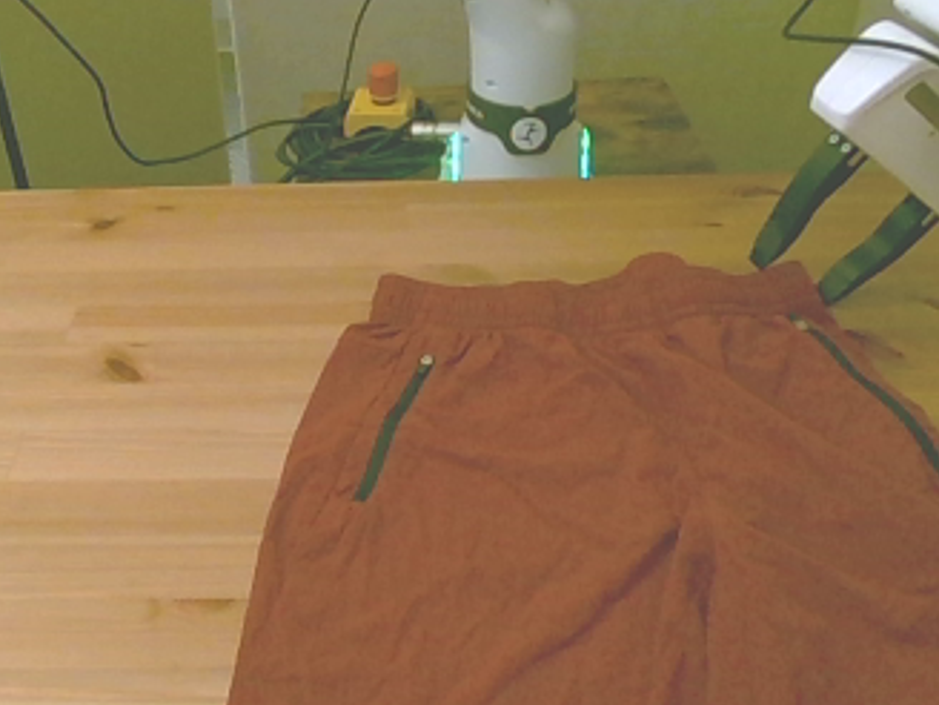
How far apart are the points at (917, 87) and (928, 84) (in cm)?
0.9
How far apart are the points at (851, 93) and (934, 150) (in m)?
0.092
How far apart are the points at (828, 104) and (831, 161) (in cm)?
4.5
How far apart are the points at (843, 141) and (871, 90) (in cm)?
4.9
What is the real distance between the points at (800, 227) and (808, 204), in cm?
1.7
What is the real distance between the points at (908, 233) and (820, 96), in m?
0.150
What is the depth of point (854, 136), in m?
0.710
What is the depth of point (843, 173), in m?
0.723
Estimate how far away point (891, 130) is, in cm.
70.4
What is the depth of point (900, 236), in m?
0.781
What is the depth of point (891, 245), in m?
0.784
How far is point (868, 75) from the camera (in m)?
0.681
